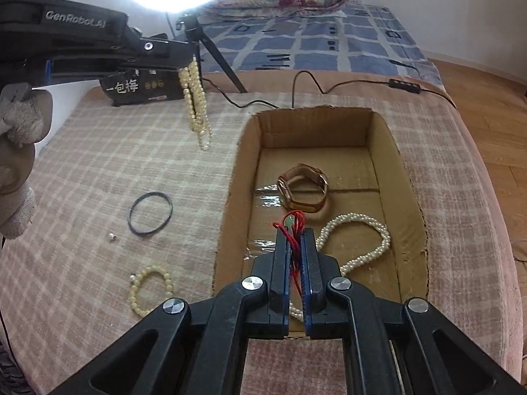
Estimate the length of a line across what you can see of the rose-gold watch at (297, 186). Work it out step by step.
True span ~ 6.2 cm
Edge pixels: (277, 182), (327, 192)
Span in the image = sqrt((327 - 277)**2 + (192 - 182)**2) = 51 px
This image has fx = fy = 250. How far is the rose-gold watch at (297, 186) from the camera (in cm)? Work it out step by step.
Depth = focal length * true span / span in the image = 250 * 6.2 / 51 = 30.4 cm
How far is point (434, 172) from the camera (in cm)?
31.0
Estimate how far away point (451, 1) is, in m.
1.06
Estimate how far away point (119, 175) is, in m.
0.35
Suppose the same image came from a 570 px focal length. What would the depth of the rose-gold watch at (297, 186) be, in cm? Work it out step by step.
Depth = focal length * true span / span in the image = 570 * 6.2 / 51 = 69.3 cm
